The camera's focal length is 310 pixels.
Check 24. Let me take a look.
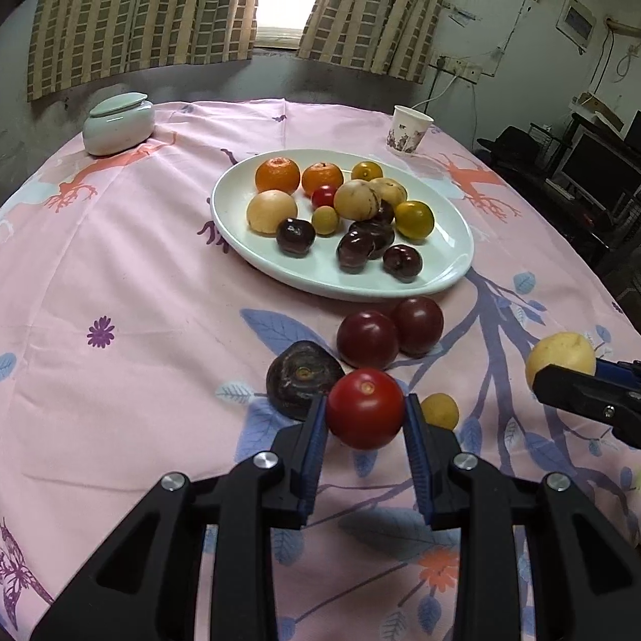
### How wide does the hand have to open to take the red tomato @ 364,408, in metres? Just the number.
0.031

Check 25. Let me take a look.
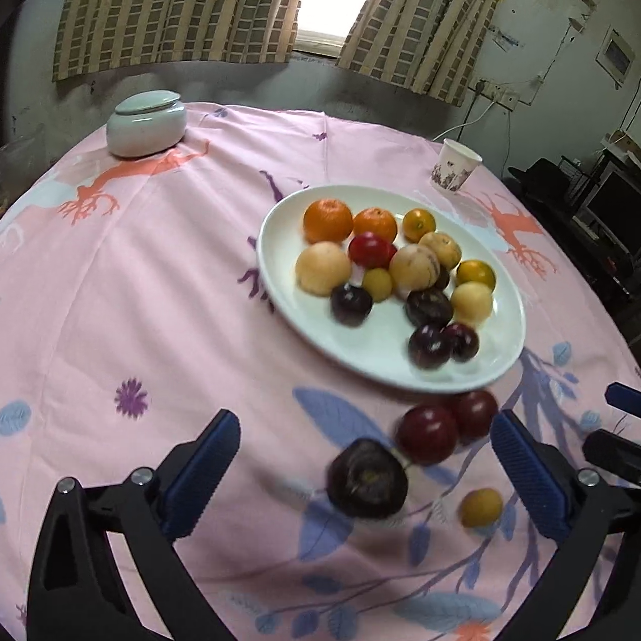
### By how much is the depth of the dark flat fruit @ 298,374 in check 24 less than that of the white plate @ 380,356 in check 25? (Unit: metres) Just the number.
0.061

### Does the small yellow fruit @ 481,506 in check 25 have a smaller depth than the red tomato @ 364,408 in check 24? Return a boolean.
false

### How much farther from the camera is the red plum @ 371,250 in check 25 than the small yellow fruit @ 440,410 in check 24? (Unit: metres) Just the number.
0.073

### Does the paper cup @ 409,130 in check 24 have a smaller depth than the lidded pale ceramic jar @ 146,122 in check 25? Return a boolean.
false

